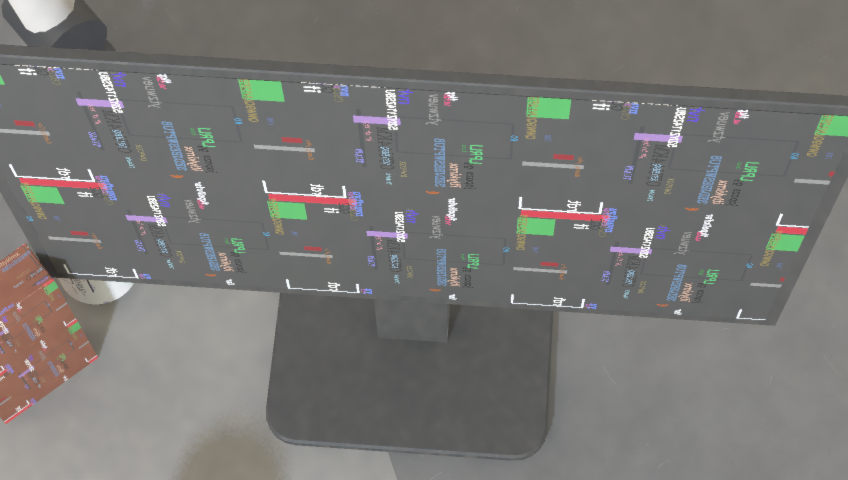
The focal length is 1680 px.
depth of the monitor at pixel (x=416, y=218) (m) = 1.1
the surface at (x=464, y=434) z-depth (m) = 1.3
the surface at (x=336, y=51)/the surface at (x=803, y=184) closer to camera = surface at (x=803, y=184)
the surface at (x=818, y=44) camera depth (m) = 1.4
